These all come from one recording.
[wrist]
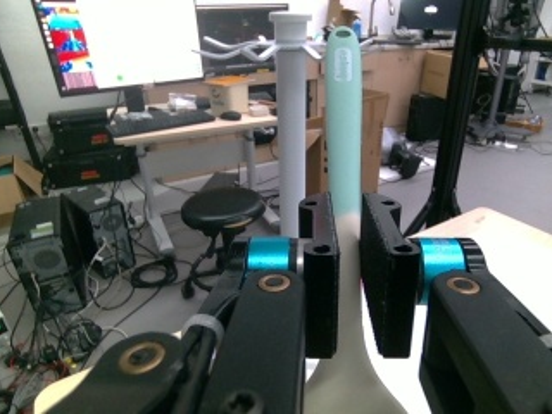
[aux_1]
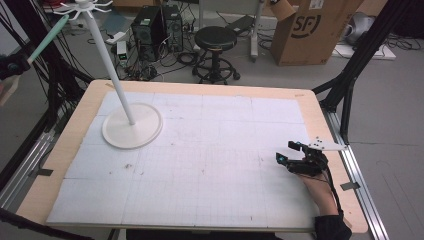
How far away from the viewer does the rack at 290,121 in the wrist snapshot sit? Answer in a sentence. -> That's 0.27 meters.
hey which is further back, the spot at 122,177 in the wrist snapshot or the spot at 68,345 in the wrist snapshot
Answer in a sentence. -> I'd go with the spot at 122,177 in the wrist snapshot.
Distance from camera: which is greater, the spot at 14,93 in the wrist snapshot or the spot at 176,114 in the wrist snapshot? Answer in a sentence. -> The spot at 14,93 in the wrist snapshot is farther.
